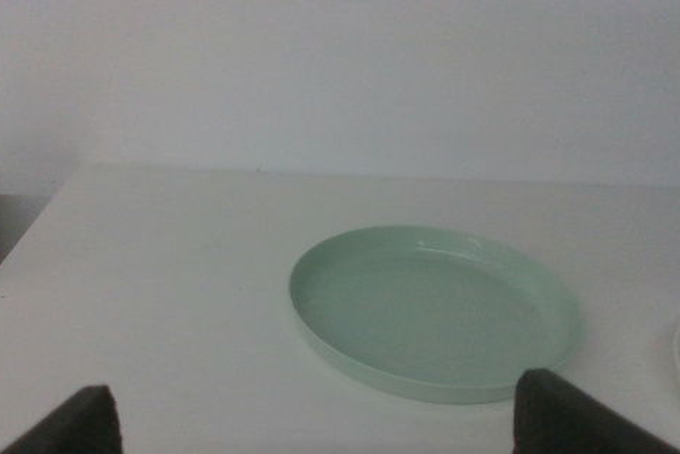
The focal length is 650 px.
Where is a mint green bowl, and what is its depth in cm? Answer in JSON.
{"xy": [435, 308], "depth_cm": 43.0}
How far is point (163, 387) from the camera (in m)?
0.355
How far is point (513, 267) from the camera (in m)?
0.471
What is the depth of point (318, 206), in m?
0.574
